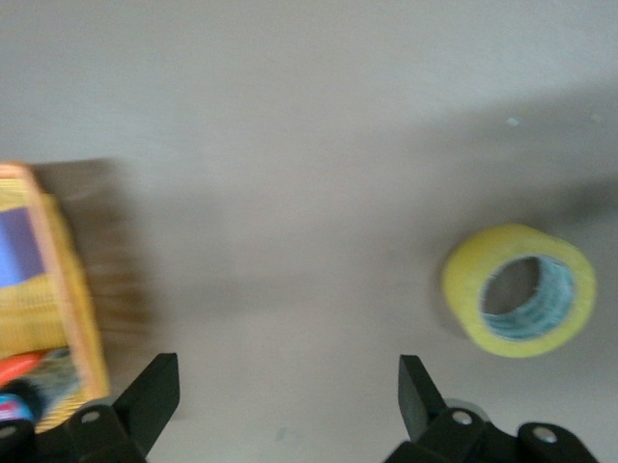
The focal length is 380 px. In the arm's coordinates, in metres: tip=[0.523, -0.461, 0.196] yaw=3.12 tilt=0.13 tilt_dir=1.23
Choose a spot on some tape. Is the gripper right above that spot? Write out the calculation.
Tape: at (531, 330)
Where the gripper would land: (309, 256)
Gap right in the image: about 0.197 m
Gap up in the image: about -0.060 m
Image right, in the arm's axes = (cos(yaw), sin(yaw)) = (cos(3.12), sin(3.12)) = (-1.000, 0.022)
Image up, in the arm's axes = (-sin(yaw), cos(yaw)) = (-0.022, -1.000)
Move = gap right * image right + gap up * image up = 0.197 * (-1.000, 0.022) + (-0.060) * (-0.022, -1.000) = (-0.196, 0.064) m
Target = tip + move = (0.523, -0.461) + (-0.196, 0.064) = (0.327, -0.397) m
Distance to move = sqrt((-0.196)^2 + 0.064^2) = 0.206 m
Lined up (within 0.02 m)? 0.206 >= 0.02, so no
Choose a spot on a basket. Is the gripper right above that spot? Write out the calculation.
Basket: at (45, 309)
Where the gripper would land: (309, 256)
Gap right in the image: about -0.267 m
Gap up in the image: about -0.053 m
Image right, in the arm's axes = (cos(yaw), sin(yaw)) = (cos(3.12), sin(3.12)) = (-1.000, 0.022)
Image up, in the arm's axes = (-sin(yaw), cos(yaw)) = (-0.022, -1.000)
Move = gap right * image right + gap up * image up = -0.267 * (-1.000, 0.022) + (-0.053) * (-0.022, -1.000) = (0.268, 0.047) m
Target = tip + move = (0.523, -0.461) + (0.268, 0.047) = (0.791, -0.414) m
Distance to move = sqrt(0.268^2 + 0.047^2) = 0.272 m
Lined up (within 0.02 m)? 0.272 >= 0.02, so no
